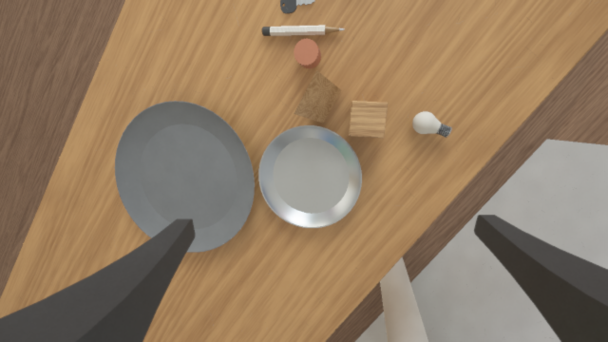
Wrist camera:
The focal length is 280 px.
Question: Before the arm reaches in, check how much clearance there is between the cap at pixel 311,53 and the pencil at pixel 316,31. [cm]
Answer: 0.9

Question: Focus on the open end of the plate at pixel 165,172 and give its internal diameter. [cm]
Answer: 22.2

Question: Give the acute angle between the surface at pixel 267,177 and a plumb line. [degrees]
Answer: 51

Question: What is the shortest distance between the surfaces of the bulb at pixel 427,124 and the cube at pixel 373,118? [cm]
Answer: 3.3

